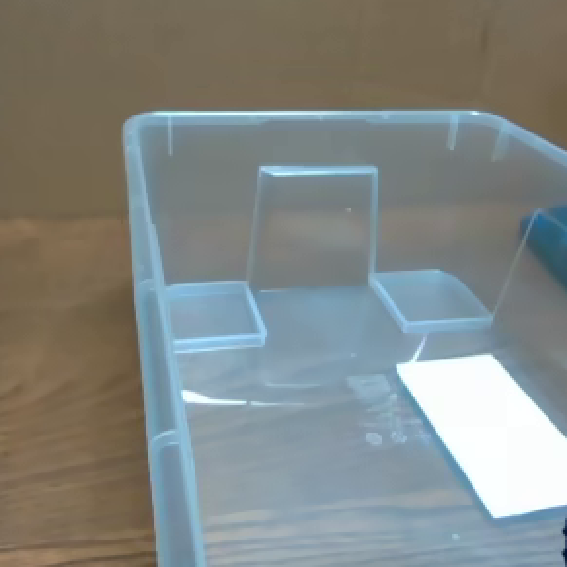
Query: Taking the camera as the origin, where is the white label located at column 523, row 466? Express it as x, y, z in centimetres along x right, y down, z forward.
Result: (14.2, 10.0, 34.0)
